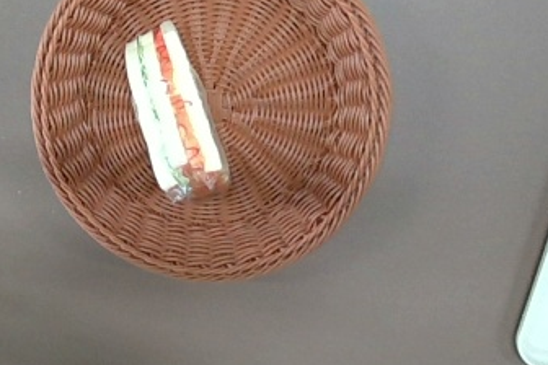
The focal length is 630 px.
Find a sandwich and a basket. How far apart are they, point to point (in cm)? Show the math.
Sandwich: pixel (175, 111), depth: about 47.6 cm
Basket: pixel (325, 5), depth: about 50.1 cm
Difference in the image plane: about 14.8 cm
Depth difference = 50.1 - 47.6 = 2.5 cm
Straight-line distance = sqrt(difference in the image plane^2 + depth difference^2) = sqrt(14.8^2 + 2.5^2) = 15.0 cm
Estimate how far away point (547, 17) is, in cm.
53.2
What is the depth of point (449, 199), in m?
0.581
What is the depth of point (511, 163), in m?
0.568
